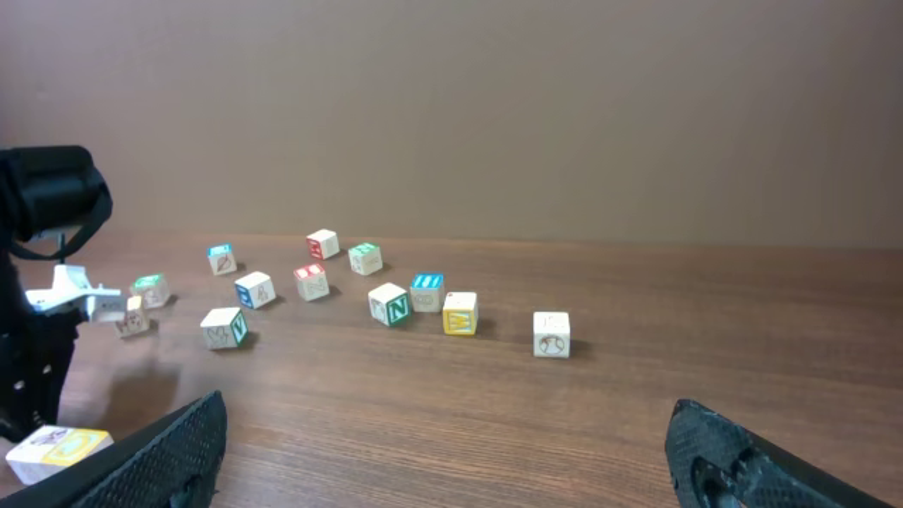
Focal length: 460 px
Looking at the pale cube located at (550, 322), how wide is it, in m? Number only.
0.030
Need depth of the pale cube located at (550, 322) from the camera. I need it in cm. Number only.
39.8
